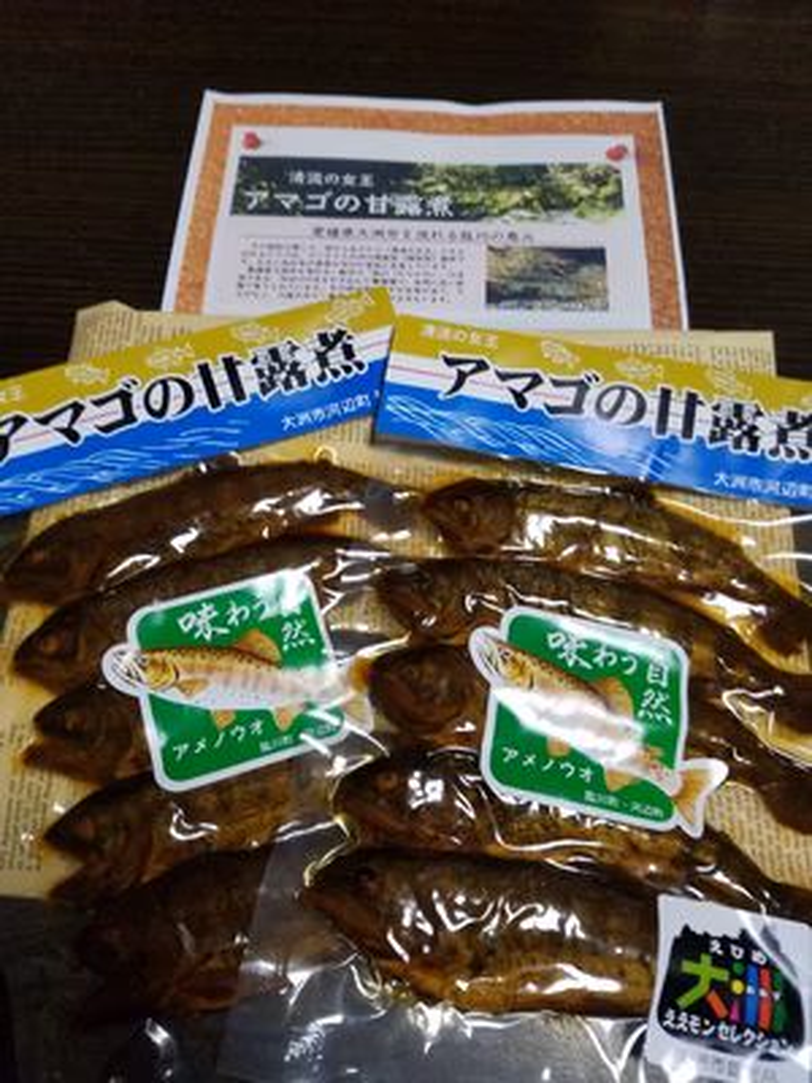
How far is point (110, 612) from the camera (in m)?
0.259
